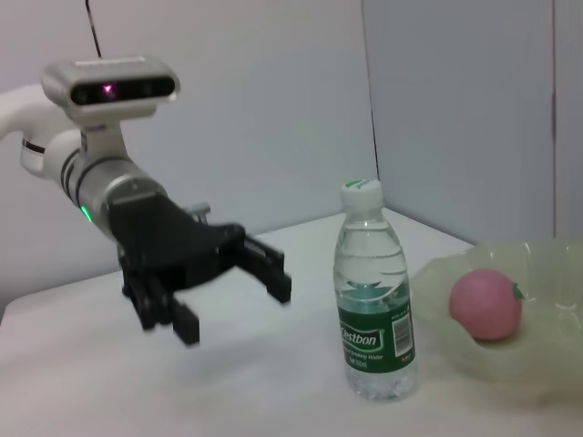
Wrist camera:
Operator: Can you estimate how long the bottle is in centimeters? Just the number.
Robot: 18.2
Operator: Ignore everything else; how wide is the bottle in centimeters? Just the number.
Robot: 5.6
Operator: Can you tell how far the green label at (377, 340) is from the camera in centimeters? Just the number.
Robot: 43.2
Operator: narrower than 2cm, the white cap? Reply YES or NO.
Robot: NO.
